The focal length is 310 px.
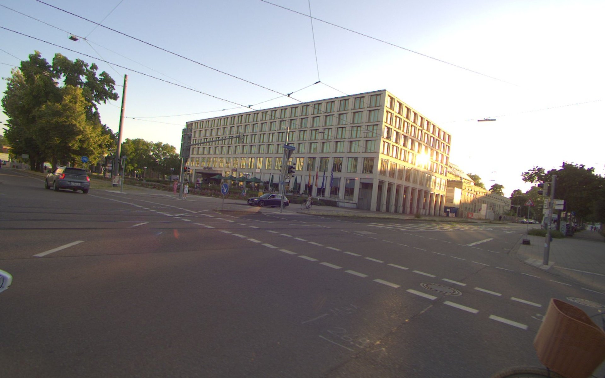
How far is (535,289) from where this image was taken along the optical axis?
776cm

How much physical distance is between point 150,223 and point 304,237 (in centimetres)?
510

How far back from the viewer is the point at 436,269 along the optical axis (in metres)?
8.54

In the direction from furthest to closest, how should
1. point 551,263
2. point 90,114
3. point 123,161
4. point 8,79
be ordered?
point 8,79 → point 90,114 → point 123,161 → point 551,263

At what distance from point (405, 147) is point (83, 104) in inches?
2253

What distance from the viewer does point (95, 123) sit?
39.6 m

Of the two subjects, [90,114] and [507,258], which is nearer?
[507,258]

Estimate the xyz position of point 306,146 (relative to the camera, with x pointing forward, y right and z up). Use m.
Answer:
(73.42, 0.61, 11.47)

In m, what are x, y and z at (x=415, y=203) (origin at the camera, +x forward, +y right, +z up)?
(74.00, 26.51, -1.31)

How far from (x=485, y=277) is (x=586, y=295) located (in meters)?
2.38

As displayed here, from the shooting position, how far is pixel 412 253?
10973mm

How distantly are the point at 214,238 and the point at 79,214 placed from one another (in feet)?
17.5

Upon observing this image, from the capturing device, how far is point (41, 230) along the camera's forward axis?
6923 millimetres

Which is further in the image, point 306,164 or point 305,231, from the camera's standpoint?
point 306,164

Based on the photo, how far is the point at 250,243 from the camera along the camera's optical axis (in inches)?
341

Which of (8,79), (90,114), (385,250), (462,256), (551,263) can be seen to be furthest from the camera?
(8,79)

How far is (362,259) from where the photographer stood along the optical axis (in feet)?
27.9

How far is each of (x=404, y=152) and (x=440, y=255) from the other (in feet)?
199

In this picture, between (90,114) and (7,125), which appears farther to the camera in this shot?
(7,125)

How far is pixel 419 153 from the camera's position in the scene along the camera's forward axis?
243 ft

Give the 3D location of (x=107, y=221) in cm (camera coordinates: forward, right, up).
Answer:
(931, -587, -70)

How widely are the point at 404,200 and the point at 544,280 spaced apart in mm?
64014

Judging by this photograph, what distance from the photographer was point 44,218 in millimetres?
8612
